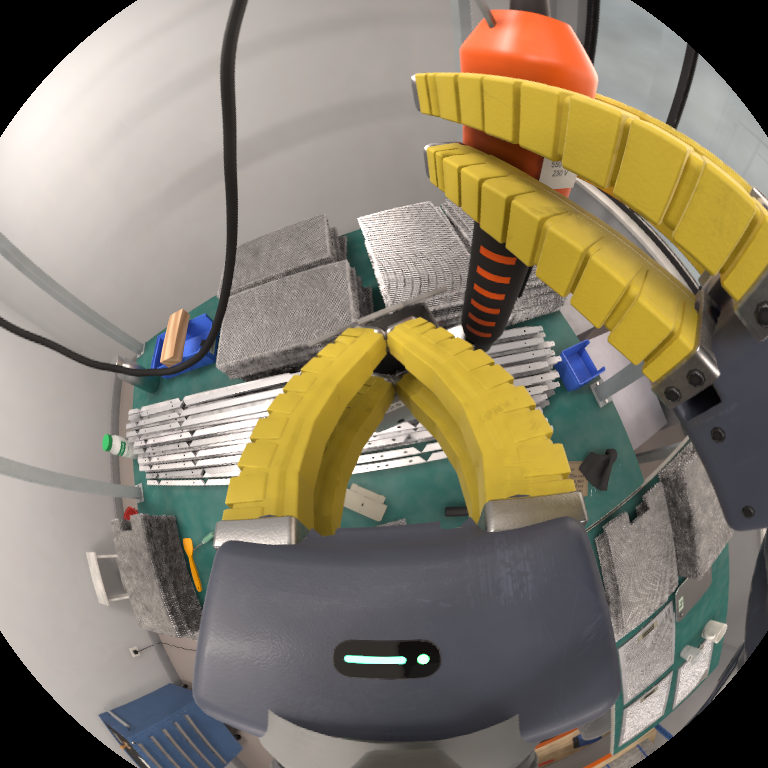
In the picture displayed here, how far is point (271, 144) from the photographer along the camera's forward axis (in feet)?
3.340

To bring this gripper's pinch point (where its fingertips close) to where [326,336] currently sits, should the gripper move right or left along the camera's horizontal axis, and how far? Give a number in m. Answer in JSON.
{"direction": "left", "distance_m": 0.034}

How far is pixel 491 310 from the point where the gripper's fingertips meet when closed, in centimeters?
7.3

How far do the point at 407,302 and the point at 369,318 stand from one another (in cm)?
2.4

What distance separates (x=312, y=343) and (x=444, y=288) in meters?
0.076

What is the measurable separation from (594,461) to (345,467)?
68.4cm

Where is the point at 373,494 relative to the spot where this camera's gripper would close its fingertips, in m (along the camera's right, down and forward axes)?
(-0.027, 0.261, 0.439)

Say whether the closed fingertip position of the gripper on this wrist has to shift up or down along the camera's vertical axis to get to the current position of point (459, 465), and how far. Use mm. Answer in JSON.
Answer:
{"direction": "down", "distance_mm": 45}

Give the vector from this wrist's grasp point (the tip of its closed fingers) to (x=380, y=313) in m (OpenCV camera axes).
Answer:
(-0.005, -0.022, -0.016)

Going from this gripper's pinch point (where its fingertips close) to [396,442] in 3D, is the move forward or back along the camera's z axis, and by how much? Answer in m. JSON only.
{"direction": "forward", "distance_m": 0.452}

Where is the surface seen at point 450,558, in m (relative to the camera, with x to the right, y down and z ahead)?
(0.013, 0.034, 0.045)

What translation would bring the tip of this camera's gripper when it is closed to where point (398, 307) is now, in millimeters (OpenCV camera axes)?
(3, -25, -16)

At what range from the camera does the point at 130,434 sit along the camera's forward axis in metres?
0.622

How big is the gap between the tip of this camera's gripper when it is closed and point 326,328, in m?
0.484

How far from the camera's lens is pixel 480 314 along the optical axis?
16.8 cm

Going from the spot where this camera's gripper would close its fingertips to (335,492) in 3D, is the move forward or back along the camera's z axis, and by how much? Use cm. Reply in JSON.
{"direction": "back", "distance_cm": 4.6}

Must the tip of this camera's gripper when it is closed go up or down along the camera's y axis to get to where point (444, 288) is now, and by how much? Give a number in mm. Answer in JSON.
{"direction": "up", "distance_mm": 39}

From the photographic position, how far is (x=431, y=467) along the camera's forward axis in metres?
0.595

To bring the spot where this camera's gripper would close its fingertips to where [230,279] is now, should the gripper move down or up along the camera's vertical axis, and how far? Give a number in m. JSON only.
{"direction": "up", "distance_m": 0.046}

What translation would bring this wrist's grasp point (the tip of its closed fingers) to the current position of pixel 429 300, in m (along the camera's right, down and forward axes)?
(0.096, -0.171, 0.434)
